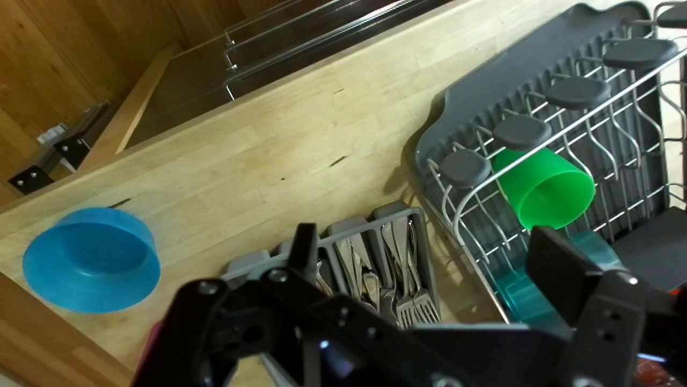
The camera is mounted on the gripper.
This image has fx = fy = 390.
[request] How long would a straight line from pixel (111, 373) to the pale wooden table at (301, 144) be?
A) 32 in
B) 129 in
C) 64 in
[reply] C) 64 in
[request] Quick check: how far is pixel (477, 280) from pixel (456, 17)?
A) 16 in
B) 9 in
[reply] A) 16 in
[request] Distance from camera: which is greater, the pale wooden table at (301, 144) or pixel (593, 369)?
A) pixel (593, 369)
B) the pale wooden table at (301, 144)
[reply] B) the pale wooden table at (301, 144)
[request] What's the distance between pixel (462, 91) and pixel (468, 112)?
[reply] 1 in
[request] Between pixel (593, 369) and pixel (423, 146), what's the distance?
A) 8 in
B) 15 in
[reply] B) 15 in
[request] Quick one: depth of pixel (462, 91)?
A) 17 in
B) 30 in
C) 54 in
[reply] A) 17 in
[request] Compute the depth of pixel (468, 112) in camera coordinates.
A) 26 in
B) 17 in
[reply] B) 17 in
[request] How far away does pixel (456, 17) sit from the point where this was shot?
A) 22 in
B) 16 in
C) 32 in
[reply] B) 16 in
